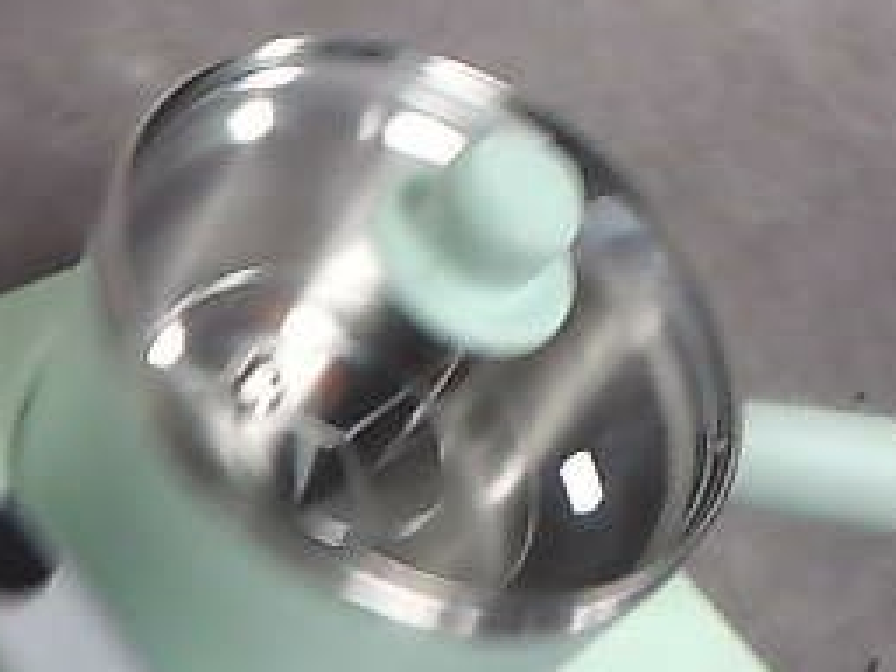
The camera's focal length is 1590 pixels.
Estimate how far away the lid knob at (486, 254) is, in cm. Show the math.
True size ≈ 4.4 cm
Opposite edges: (401, 305), (582, 199)
Size in pixels = sqrt((582 - 401)^2 + (305 - 199)^2) = 210 px
Distance from the camera = focal length * true size / size in pixels = 1590 * 4.4 / 210 = 33.3 cm
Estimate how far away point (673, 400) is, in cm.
38.8
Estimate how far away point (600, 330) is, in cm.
39.2
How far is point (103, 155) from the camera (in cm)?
55.3
